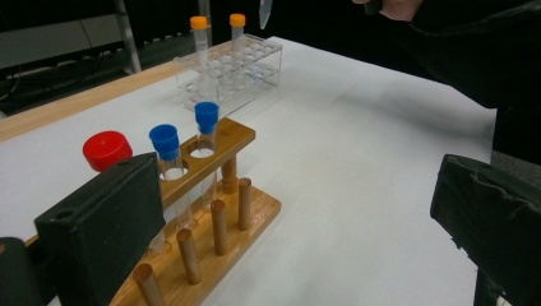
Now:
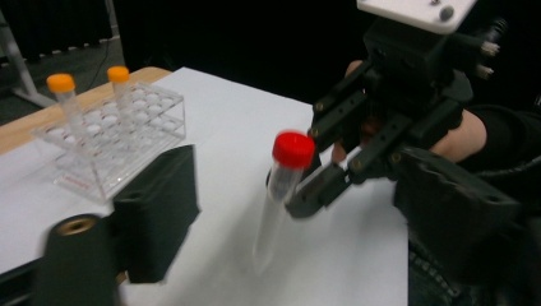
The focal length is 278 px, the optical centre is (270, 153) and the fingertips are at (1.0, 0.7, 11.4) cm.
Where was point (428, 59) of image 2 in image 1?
out of view
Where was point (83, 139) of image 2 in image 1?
[210, 67]
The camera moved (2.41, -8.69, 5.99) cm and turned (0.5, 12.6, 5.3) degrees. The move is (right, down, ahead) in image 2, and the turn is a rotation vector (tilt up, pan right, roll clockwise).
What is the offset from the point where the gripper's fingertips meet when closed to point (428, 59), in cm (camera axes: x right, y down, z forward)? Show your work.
Same point in image 1: out of view, so can't triangulate
Estimated depth ≈ 15.5 cm
Right of the camera = (x - centre x) × depth / focal length = (428 - 270) × 15.5 / 278 = 8.8 cm
Down from the camera = (y - centre y) × depth / focal length = (59 - 153) × 15.5 / 278 = -5.2 cm
From the fingertips = (right, down, depth) - fingertips = (8.8, -5.2, 15.5) - (1.0, 0.7, 11.4) = (7.8, -5.9, 4.1) cm
Between the fingers? no
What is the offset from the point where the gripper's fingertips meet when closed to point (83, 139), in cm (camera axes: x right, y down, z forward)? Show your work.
Same point in image 1: (210, 67)
Lens distortion: small
Corrected for the turn = (210, 67) rotated by (-0.5, -12.6, -5.3) degrees = (134, 72)
Disparity in y = 72 - 139 = -67 px
Pixels from centre = 72 - 153 = -81 px
Depth = (focal length × move down - pixels from centre × move ahead) / disparity = (278 × (-8.69) - (-81) × 5.99) / (-67) = (-2415.82 - (-485.19)) / (-67) = -1930.63 / (-67) = 28.8 cm
Right of the camera ≈ -19.6 cm
Down from the camera ≈ -1.5 cm
From the fingertips = (right, down, depth) - fingertips = (-19.6, -1.5, 28.8) - (1.0, 0.7, 11.4) = (-20.6, -2.2, 17.4) cm
Between the fingers? no
